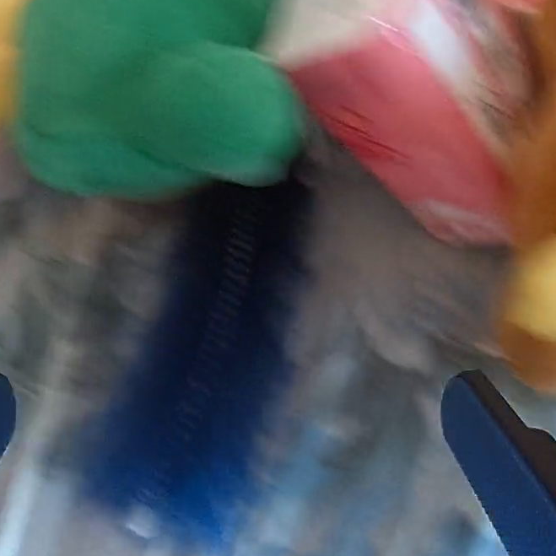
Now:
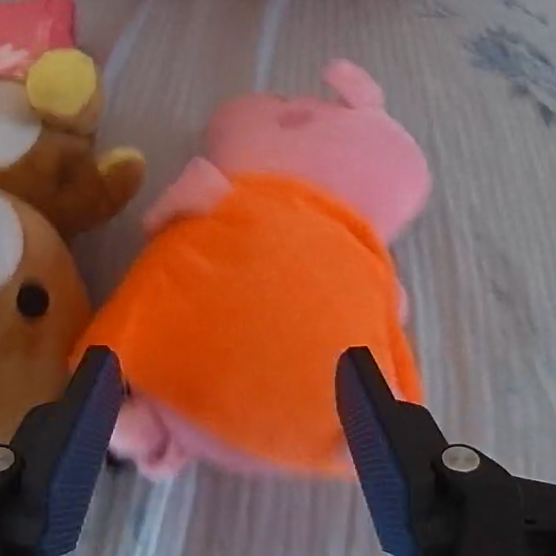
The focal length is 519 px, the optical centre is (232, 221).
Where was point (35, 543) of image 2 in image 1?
on the gripper
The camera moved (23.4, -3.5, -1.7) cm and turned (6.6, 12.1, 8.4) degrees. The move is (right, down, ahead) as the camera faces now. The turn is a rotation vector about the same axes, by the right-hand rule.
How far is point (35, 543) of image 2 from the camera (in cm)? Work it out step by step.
Same point in image 1: it moves with the camera, so can't triangulate
Estimated depth ≈ 6.2 cm
